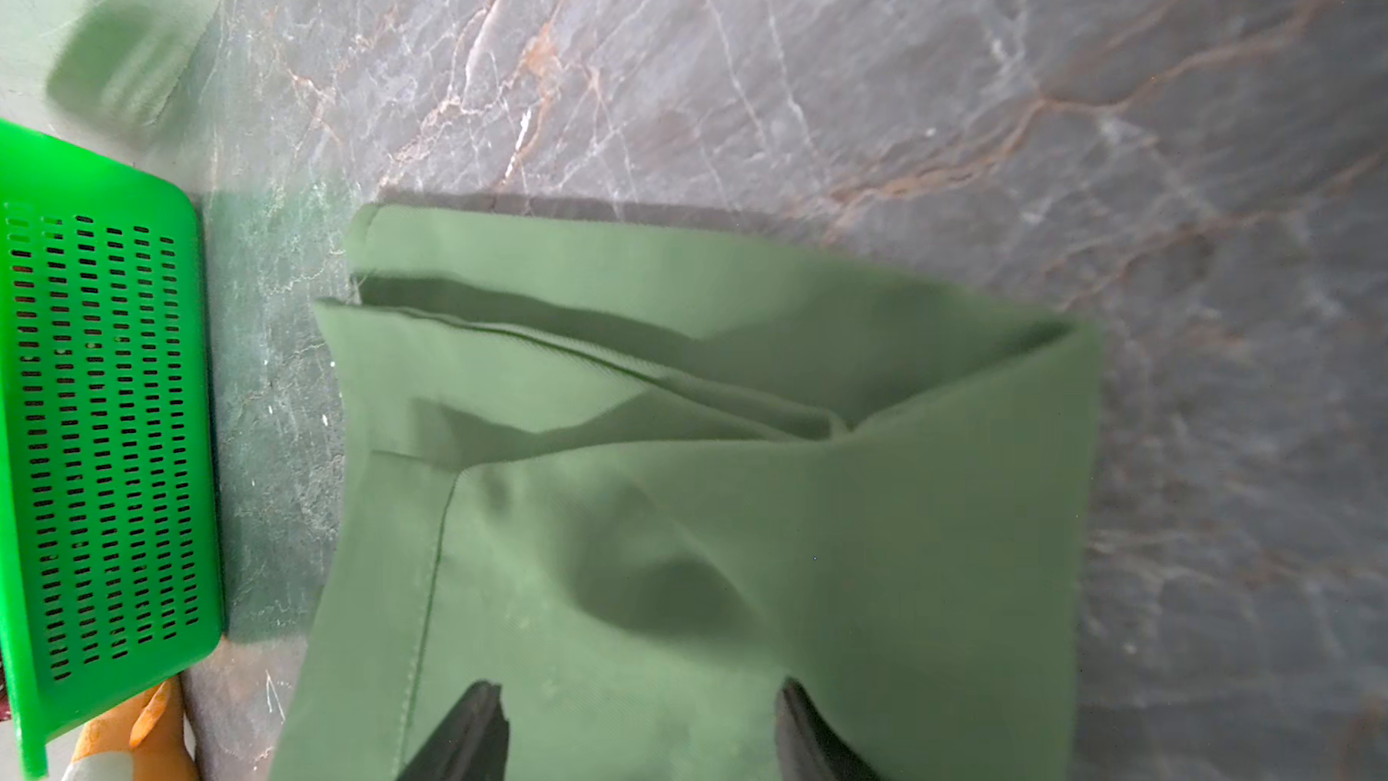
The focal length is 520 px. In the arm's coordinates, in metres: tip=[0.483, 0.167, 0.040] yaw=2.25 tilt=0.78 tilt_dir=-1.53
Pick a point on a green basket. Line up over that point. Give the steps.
Green basket: at (78, 234)
Going straight down, the gripper lands at: (703, 664)
Gap right in the image ≈ -0.356 m
Gap up in the image ≈ 0.133 m
Image right, in the arm's axes = (cos(yaw), sin(yaw)) = (cos(2.25), sin(2.25)) = (-0.628, 0.778)
Image up, in the arm's axes = (-sin(yaw), cos(yaw)) = (-0.778, -0.628)
Move = gap right × image right + gap up × image up = -0.356 × (-0.628, 0.778) + 0.133 × (-0.778, -0.628) = (0.120, -0.360) m
Goal = tip + move = (0.483, 0.167) + (0.120, -0.360) = (0.603, -0.193) m
Distance to move = √(0.120² + (-0.360)²) = 0.379 m
Lined up already (within 0.02 m)? 0.379 ≥ 0.02, so no
